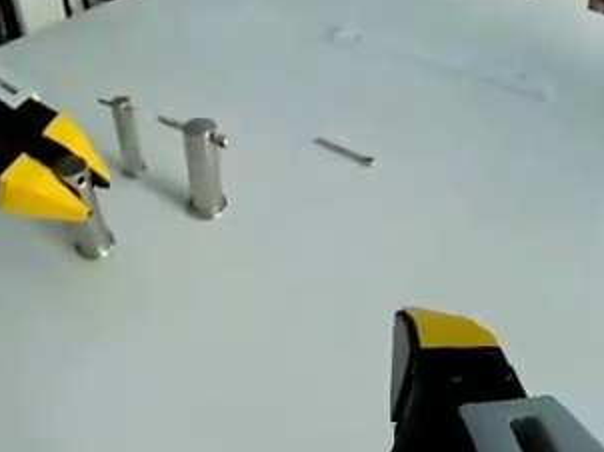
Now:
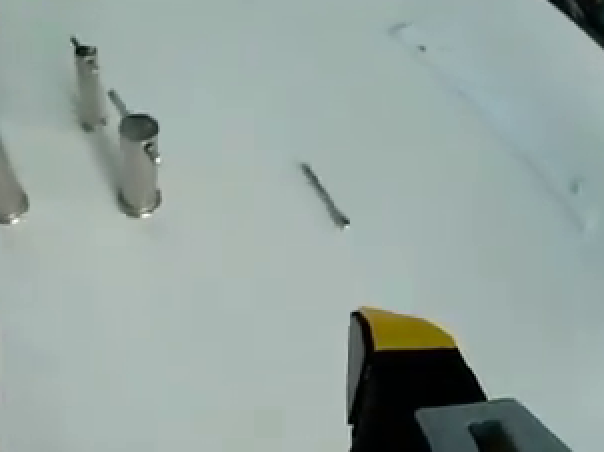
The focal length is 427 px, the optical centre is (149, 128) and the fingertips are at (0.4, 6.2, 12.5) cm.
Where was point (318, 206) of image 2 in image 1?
[345, 161]
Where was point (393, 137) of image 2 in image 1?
[371, 99]
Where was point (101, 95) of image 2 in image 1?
[140, 137]
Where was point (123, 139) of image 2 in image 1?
[188, 142]
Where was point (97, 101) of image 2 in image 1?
[137, 146]
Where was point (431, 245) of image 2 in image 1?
[440, 154]
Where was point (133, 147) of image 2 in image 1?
[198, 144]
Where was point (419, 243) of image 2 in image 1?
[430, 156]
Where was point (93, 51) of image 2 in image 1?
[124, 98]
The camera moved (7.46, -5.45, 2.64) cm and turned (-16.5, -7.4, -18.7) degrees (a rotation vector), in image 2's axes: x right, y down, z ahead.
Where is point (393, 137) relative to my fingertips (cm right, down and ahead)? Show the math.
In image 1: (371, 99)
Lens distortion: large, but it mostly cancels out here
Corrected for the turn = (371, 99) rotated by (16.5, 7.4, 18.7) degrees = (475, 58)
Shift in x = 475 - 393 = 82 px
Pixels from centre = 475 - 149 = 326 px
Depth = (focal length * move right - pixels from centre * move ahead) / shift = (427 * 7.46 - 326 * 2.64) / 82 = (3185.42 - 860.64) / 82 = 2324.78 / 82 = 28.4 cm
Right of the camera: about 18.3 cm
Down from the camera: about 0.6 cm
Offset = (right, down, depth) - fingertips = (18.3, 0.6, 28.4) - (0.4, 6.2, 12.5) = (17.9, -5.6, 15.9) cm
Between the fingers? no
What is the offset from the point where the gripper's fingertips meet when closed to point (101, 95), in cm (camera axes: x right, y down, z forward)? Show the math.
In image 1: (140, 137)
Lens distortion: small
Corrected for the turn = (140, 137) rotated by (16.5, 7.4, 18.7) degrees = (214, 19)
Shift in x = 214 - 101 = 113 px
Pixels from centre = 214 - 149 = 65 px
Depth = (focal length * move right - pixels from centre * move ahead) / shift = (427 * 7.46 - 65 * 2.64) / 113 = (3185.42 - 171.6) / 113 = 3013.82 / 113 = 26.7 cm
Right of the camera = (x - centre x) * depth / focal length = (101 - 149) * 26.7 / 427 = -3.0 cm
Down from the camera = (y - centre y) * depth / focal length = (95 - 128) * 26.7 / 427 = -2.1 cm
Offset = (right, down, depth) - fingertips = (-3.0, -2.1, 26.7) - (0.4, 6.2, 12.5) = (-3.4, -8.3, 14.2) cm
Between the fingers? no
